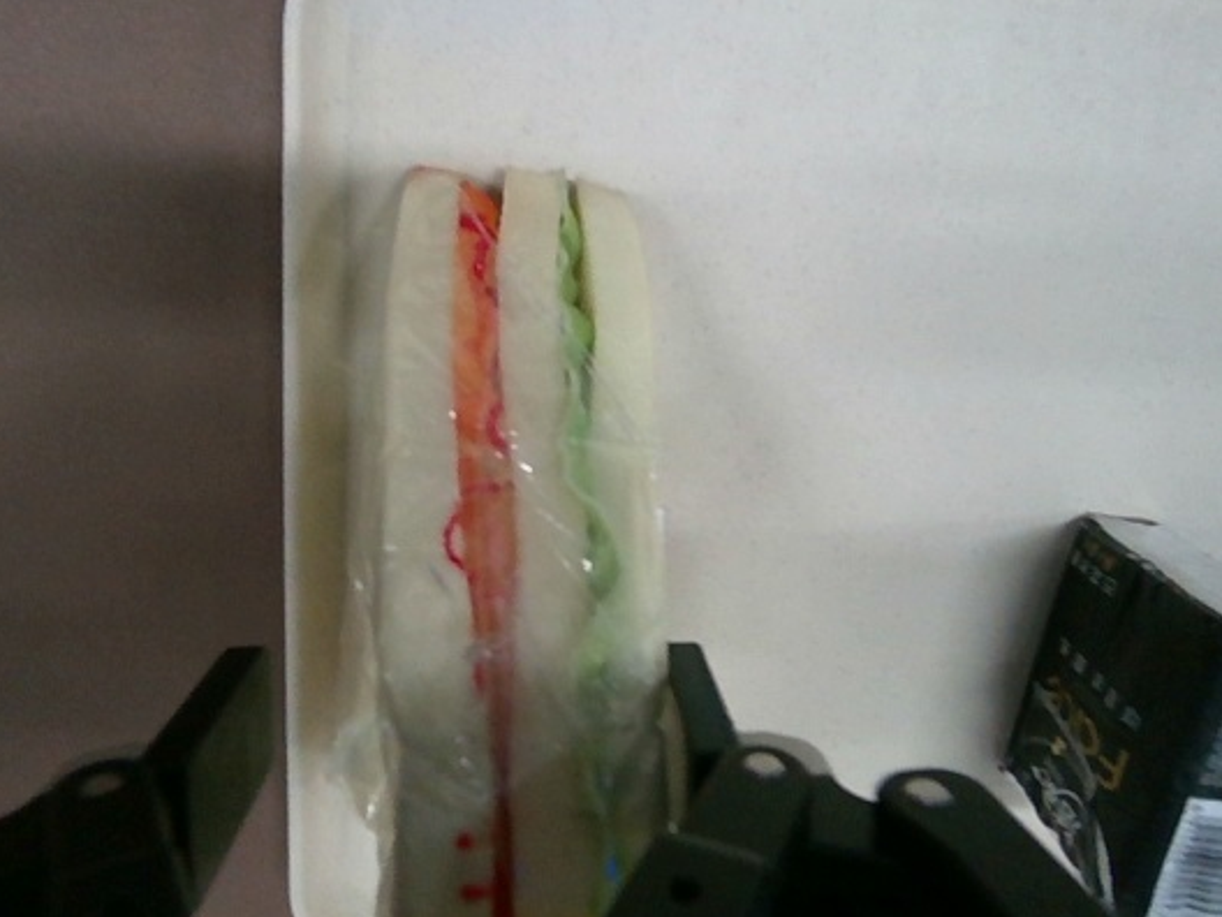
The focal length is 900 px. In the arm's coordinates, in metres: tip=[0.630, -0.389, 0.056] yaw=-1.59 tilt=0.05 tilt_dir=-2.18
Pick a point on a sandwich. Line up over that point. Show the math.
Sandwich: at (512, 552)
Going straight down, the gripper lands at: (518, 665)
Error right in the image ≈ 0.000 m
Error up in the image ≈ 0.030 m
Image right, in the arm's axes = (cos(yaw), sin(yaw)) = (cos(-1.59), sin(-1.59)) = (-0.019, -1.000)
Image up, in the arm's axes = (-sin(yaw), cos(yaw)) = (1.000, -0.019)
Move = error right × image right + error up × image up = 0.000 × (-0.019, -1.000) + 0.030 × (1.000, -0.019) = (0.030, -0.001) m
Goal = tip + move = (0.630, -0.389) + (0.030, -0.001) = (0.660, -0.390) m
Length of the move = √(0.030² + (-0.001)²) = 0.030 m
Lined up before the move (within 0.02 m)? 0.030 ≥ 0.02, so no
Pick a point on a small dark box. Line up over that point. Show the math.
Small dark box: at (1146, 700)
Going straight down, the gripper lands at: (518, 665)
Error right in the image ≈ 0.127 m
Error up in the image ≈ -0.018 m
Image right, in the arm's axes = (cos(yaw), sin(yaw)) = (cos(-1.59), sin(-1.59)) = (-0.019, -1.000)
Image up, in the arm's axes = (-sin(yaw), cos(yaw)) = (1.000, -0.019)
Move = error right × image right + error up × image up = 0.127 × (-0.019, -1.000) + (-0.018) × (1.000, -0.019) = (-0.020, -0.127) m
Goal = tip + move = (0.630, -0.389) + (-0.020, -0.127) = (0.610, -0.516) m
Length of the move = √((-0.020)² + (-0.127)²) = 0.129 m
Lined up before the move (within 0.02 m)? 0.129 ≥ 0.02, so no
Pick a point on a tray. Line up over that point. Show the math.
Tray: at (950, 158)
Going straight down, the gripper lands at: (518, 665)
Error right in the image ≈ 0.097 m
Error up in the image ≈ 0.092 m
Image right, in the arm's axes = (cos(yaw), sin(yaw)) = (cos(-1.59), sin(-1.59)) = (-0.019, -1.000)
Image up, in the arm's axes = (-sin(yaw), cos(yaw)) = (1.000, -0.019)
Move = error right × image right + error up × image up = 0.097 × (-0.019, -1.000) + 0.092 × (1.000, -0.019) = (0.090, -0.099) m
Goal = tip + move = (0.630, -0.389) + (0.090, -0.099) = (0.720, -0.488) m
Length of the move = √(0.090² + (-0.099)²) = 0.134 m
Lined up before the move (within 0.02 m)? 0.134 ≥ 0.02, so no
